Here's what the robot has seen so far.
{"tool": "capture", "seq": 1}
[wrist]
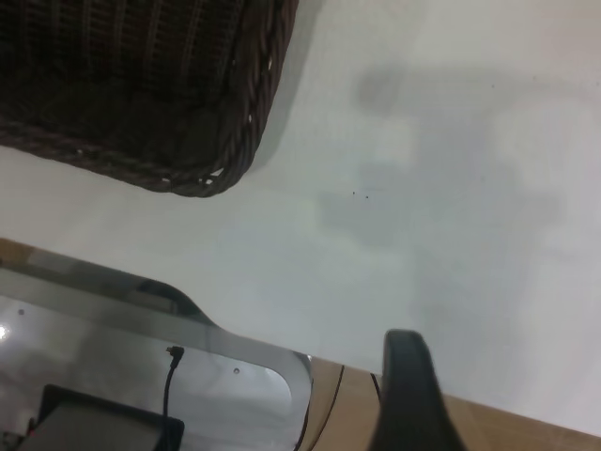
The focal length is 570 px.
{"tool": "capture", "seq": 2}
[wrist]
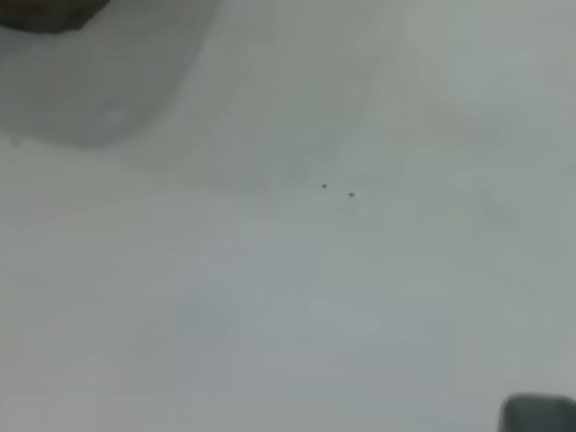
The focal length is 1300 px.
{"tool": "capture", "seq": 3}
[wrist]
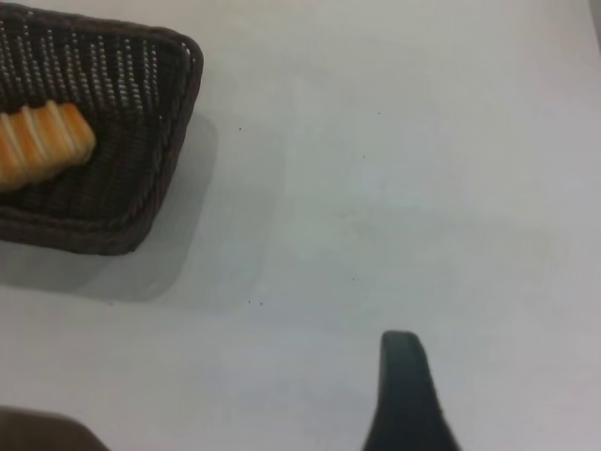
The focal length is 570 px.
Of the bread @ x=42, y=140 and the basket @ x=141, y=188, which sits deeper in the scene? The bread.
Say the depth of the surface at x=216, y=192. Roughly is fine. 506 mm.
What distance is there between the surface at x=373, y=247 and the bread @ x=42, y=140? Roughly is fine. 283 mm.
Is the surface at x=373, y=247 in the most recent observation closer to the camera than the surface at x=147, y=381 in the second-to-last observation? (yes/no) No.
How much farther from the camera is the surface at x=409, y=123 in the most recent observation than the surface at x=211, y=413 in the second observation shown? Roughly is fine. 142 mm.
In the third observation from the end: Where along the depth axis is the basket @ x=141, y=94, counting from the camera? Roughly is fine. 375 mm.
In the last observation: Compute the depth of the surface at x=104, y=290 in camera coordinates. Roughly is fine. 453 mm.
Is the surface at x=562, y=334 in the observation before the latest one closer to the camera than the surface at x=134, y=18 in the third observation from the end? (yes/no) No.
